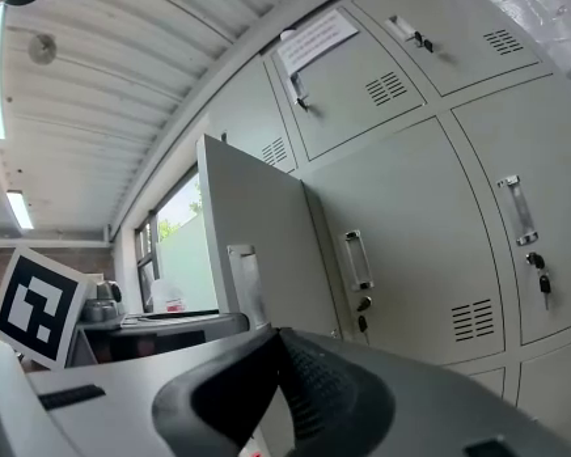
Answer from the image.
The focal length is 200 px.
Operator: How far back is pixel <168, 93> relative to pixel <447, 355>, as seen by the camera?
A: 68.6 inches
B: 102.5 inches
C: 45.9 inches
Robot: C
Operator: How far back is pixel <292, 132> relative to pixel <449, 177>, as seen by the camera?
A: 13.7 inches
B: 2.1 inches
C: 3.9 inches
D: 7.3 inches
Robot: D
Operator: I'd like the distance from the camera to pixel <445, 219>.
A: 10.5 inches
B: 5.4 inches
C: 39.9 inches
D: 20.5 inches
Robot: A
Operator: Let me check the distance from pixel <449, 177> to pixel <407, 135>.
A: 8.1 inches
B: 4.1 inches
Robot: B
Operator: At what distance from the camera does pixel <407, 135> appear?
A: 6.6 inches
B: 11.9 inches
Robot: B
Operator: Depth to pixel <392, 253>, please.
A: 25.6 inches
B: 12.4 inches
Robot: B
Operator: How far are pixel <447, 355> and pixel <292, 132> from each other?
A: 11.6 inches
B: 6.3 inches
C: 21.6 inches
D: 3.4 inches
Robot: C
